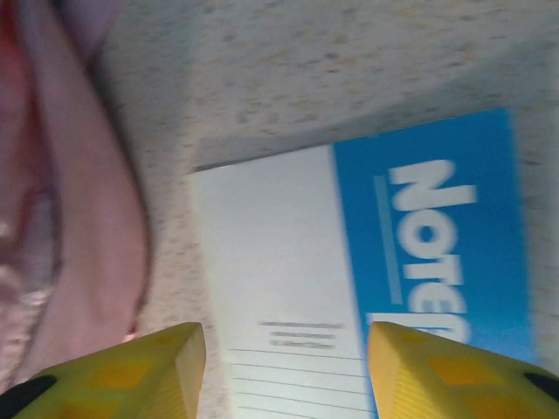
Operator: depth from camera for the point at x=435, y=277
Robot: In this image, the depth of the point at x=435, y=277 is roughly 12.8 centimetres.
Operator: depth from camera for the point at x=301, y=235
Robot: In this image, the depth of the point at x=301, y=235 is roughly 15.1 centimetres.
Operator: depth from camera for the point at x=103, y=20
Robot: In this image, the depth of the point at x=103, y=20 is roughly 18.3 centimetres.
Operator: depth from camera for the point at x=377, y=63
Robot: In this image, the depth of the point at x=377, y=63 is roughly 12.7 centimetres.
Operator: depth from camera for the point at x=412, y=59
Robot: In this image, the depth of the point at x=412, y=59 is roughly 12.1 centimetres.
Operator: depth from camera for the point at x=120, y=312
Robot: In this image, the depth of the point at x=120, y=312 is roughly 18.8 centimetres.
